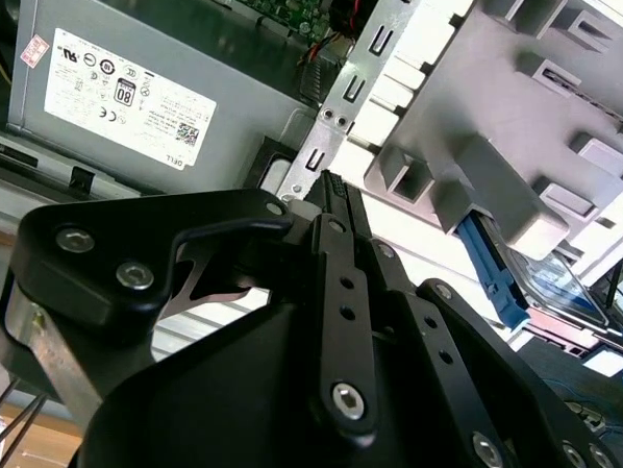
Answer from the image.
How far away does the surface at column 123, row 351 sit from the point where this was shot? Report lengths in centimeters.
About 7.2 centimeters from the camera.

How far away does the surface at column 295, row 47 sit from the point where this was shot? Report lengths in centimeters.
About 31.4 centimeters from the camera.

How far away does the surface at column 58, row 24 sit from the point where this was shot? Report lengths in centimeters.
About 17.8 centimeters from the camera.

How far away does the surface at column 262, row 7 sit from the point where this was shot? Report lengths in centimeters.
About 29.6 centimeters from the camera.

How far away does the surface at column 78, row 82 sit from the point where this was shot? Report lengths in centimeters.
About 19.2 centimeters from the camera.

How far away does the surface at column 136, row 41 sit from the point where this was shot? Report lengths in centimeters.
About 18.2 centimeters from the camera.

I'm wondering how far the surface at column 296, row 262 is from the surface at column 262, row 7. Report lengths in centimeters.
Roughly 25.6 centimeters.

